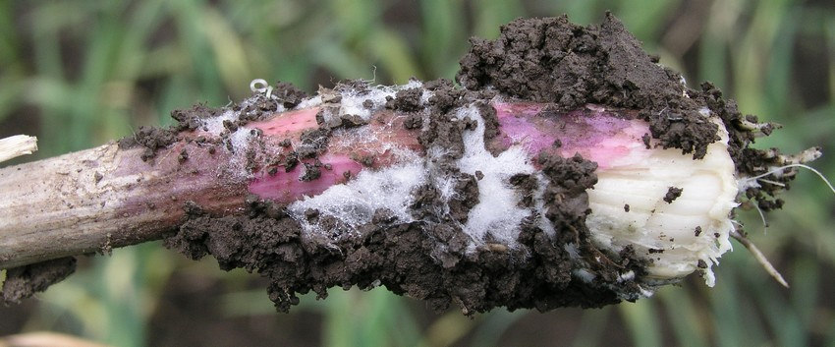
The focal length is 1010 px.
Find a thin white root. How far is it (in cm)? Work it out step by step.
Position in the image: (759, 258)
Opposite edges: (733, 230), (788, 287)
Size in the image = √((788 - 733)² + (287 - 230)²) = 79 px
Physical size ≈ 1.1 cm
Distance from the camera = focal length × physical size / size in the image = 1010 × 1.1 / 79 = 14.1 cm
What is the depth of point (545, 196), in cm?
12.5
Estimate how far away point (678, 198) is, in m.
0.125
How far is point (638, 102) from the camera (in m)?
0.130
